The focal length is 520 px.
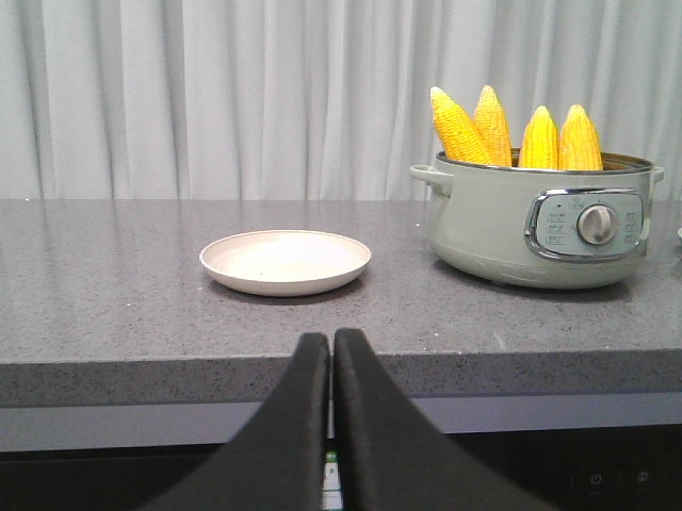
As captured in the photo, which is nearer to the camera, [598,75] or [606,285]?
[606,285]

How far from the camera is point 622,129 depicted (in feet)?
3.489

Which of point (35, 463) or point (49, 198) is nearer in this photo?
point (35, 463)

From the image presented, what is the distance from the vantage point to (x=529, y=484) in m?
0.492

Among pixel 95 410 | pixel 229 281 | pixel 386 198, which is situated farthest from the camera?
pixel 386 198

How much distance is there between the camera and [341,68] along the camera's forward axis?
0.966 meters

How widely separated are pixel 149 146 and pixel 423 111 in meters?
0.527

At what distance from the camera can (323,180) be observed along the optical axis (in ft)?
3.404

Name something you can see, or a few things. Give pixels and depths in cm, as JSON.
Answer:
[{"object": "cream plate", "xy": [285, 262], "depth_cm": 63.6}, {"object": "corn", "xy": [540, 142], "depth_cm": 68.2}]

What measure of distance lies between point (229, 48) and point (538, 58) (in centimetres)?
57.7

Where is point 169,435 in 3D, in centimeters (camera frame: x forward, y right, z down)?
(44.6, -13.5, 17.3)

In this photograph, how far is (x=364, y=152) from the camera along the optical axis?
1.039 metres

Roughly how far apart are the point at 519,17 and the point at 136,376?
92.2cm

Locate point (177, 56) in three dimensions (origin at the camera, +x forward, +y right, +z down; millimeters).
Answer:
(973, -281, -320)

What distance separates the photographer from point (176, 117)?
3.292 ft

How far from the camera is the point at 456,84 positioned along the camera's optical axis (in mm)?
1003

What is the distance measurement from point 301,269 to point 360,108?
1.634 feet

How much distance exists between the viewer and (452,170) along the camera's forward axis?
1.915 ft
